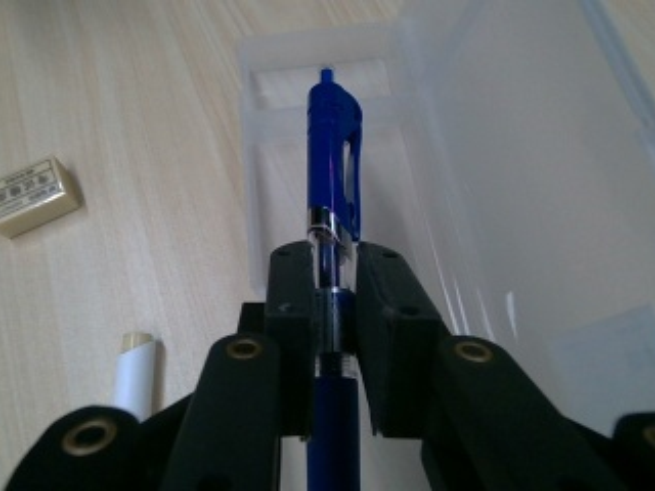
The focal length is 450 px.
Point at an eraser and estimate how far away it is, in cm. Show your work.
Location: (33, 195)
Endpoints: (18, 172), (41, 223)
Span in the image = √((41 − 18)² + (223 − 172)²) = 56 px
Actual span ≈ 2.2 cm
Depth = focal length × actual span / span in the image = 450 × 2.2 / 56 = 17.7 cm
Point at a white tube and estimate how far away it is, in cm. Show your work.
Location: (136, 361)
Endpoints: (118, 374), (152, 377)
Span in the image = √((152 − 118)² + (377 − 374)²) = 34 px
Actual span ≈ 1.1 cm
Depth = focal length × actual span / span in the image = 450 × 1.1 / 34 = 14.6 cm
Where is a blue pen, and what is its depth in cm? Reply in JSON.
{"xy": [332, 109], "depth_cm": 11.9}
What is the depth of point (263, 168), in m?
0.192
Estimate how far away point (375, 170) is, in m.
0.188
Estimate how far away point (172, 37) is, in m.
0.226
